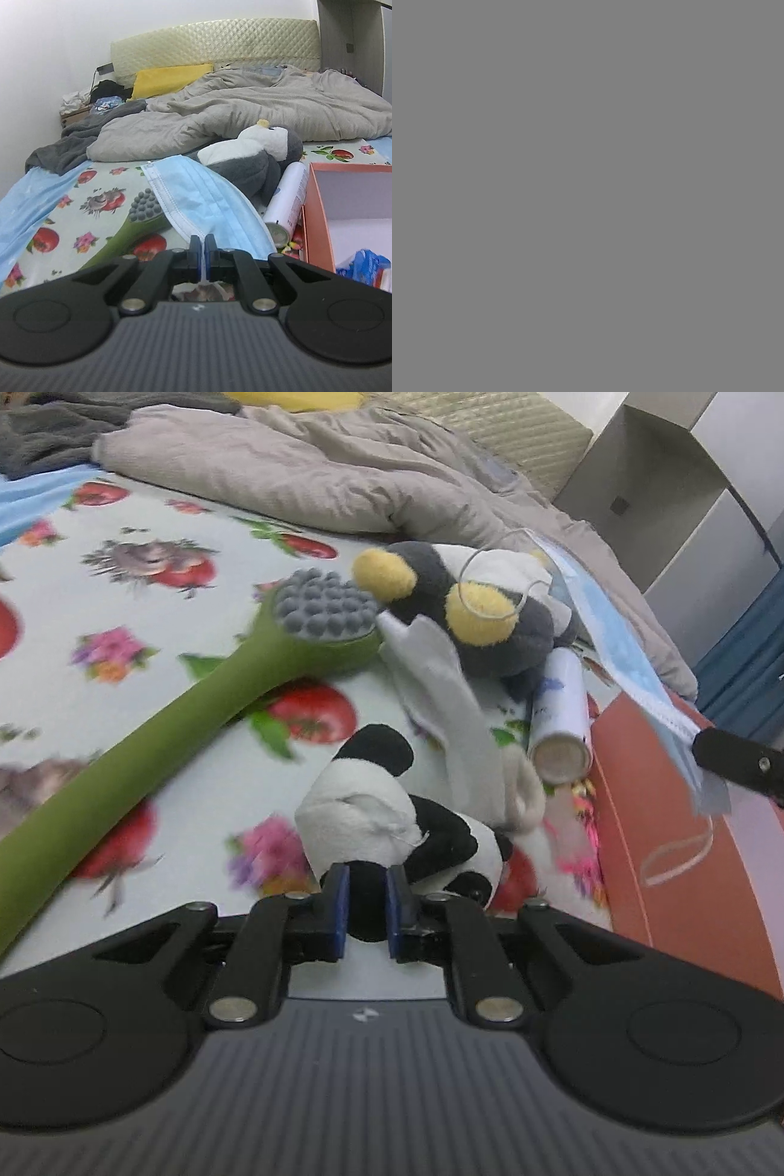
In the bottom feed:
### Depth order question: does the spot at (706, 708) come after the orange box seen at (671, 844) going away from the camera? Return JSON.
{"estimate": true}

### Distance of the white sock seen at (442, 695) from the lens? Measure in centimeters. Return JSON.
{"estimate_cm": 33.8}

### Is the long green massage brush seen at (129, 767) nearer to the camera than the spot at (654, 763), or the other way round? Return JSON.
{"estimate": "long green massage brush seen at (129, 767)"}

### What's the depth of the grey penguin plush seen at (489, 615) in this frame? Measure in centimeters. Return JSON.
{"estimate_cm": 32.2}

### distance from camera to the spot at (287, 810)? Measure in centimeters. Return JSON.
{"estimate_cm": 25.1}

